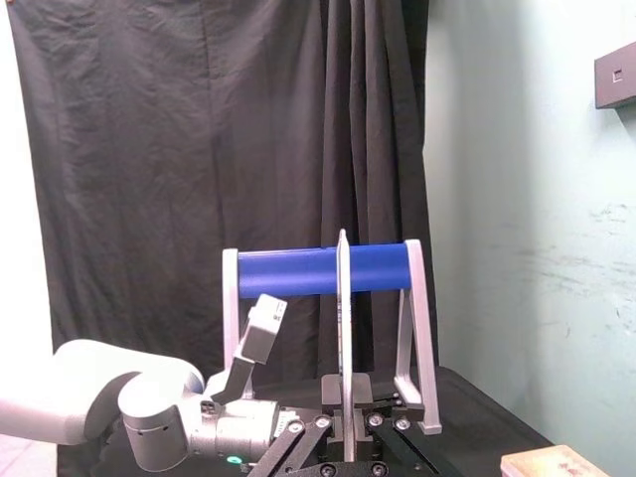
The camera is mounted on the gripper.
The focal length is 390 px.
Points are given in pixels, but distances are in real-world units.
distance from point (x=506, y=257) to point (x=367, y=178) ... 41.9 centimeters
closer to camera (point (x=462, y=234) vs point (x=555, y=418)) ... Point (x=555, y=418)
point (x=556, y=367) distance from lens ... 87.3 centimeters
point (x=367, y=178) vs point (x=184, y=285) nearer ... Point (x=367, y=178)
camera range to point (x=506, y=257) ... 101.8 centimeters
